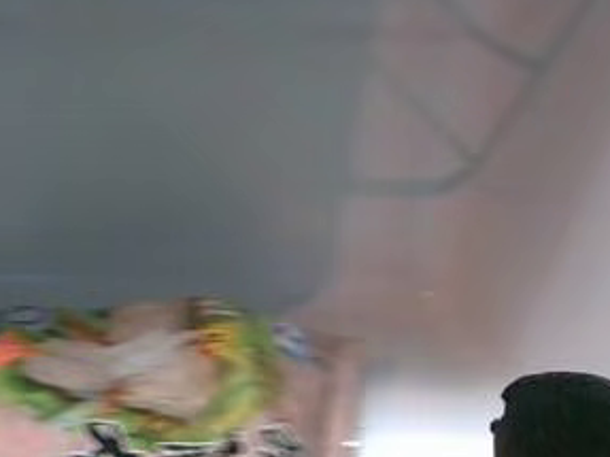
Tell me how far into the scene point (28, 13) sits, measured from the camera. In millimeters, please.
I'd estimate 380 mm.
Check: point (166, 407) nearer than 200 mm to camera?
no
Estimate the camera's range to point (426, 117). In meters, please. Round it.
Point (426, 117) sits about 0.43 m away.
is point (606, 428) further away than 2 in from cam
yes
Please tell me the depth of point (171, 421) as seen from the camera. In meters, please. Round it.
0.28 m, roughly.
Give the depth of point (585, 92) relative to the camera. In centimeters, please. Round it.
I'd estimate 34 cm.
